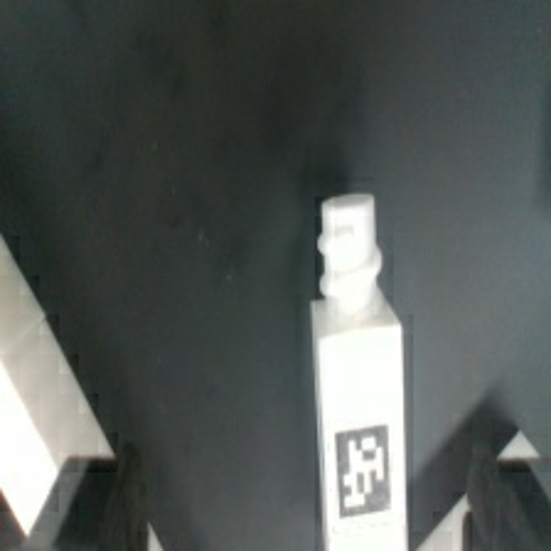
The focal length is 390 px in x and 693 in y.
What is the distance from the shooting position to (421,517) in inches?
7.15

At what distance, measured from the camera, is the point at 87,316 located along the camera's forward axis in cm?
16.9

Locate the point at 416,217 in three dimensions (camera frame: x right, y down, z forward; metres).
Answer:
(0.058, -0.013, 0.165)

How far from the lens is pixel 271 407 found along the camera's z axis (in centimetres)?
17.2

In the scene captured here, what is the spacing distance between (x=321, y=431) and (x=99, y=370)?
9.8cm

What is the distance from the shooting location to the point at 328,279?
0.492 feet

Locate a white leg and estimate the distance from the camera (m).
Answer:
[360,394], 0.144 m

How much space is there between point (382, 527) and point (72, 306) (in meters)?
0.14

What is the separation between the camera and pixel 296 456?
0.572 feet

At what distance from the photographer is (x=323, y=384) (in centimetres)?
14.4

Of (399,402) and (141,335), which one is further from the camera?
(141,335)

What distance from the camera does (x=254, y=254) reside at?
0.17 m

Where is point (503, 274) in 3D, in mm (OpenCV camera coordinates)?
(96, 1, 168)

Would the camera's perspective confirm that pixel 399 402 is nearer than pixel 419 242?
Yes

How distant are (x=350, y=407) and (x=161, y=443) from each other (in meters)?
0.09

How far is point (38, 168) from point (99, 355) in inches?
1.98

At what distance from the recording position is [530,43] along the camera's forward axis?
6.15 inches
